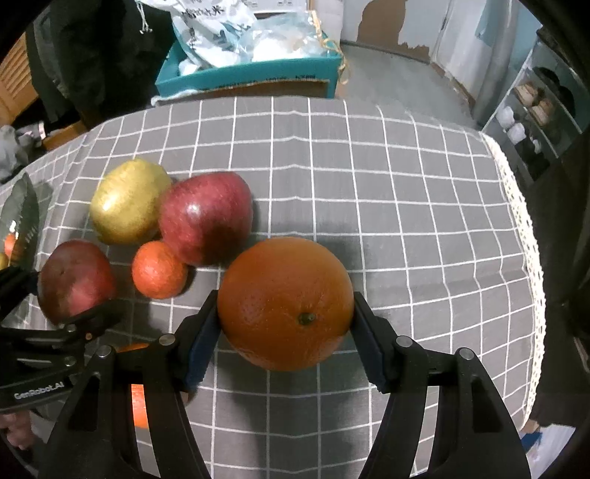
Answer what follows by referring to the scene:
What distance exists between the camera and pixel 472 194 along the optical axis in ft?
0.666

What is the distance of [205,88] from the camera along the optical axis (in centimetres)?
32.8

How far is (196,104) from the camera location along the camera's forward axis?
21.3 cm

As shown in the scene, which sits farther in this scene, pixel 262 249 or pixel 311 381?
pixel 311 381

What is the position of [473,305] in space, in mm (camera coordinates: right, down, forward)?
(170, 62, 162)

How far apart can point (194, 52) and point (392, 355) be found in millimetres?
549

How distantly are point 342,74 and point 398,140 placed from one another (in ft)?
0.852

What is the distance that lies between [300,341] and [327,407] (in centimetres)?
10.1

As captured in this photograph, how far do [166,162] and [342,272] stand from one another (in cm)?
21.4

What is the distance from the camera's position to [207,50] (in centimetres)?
32.0

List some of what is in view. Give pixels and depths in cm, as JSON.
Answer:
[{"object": "table", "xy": [370, 183], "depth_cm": 21.0}, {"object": "teal cardboard box", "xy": [254, 75], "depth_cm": 33.0}]

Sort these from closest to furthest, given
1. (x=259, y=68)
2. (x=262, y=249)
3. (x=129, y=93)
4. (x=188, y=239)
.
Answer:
1. (x=262, y=249)
2. (x=188, y=239)
3. (x=259, y=68)
4. (x=129, y=93)

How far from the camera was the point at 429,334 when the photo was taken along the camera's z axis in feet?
0.527

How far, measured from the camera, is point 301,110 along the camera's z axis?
216mm

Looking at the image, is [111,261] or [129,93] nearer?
[111,261]

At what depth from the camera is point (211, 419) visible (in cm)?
12.5

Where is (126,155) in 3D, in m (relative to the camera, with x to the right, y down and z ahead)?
(-0.199, -0.101, 0.205)

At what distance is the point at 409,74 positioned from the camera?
973 mm
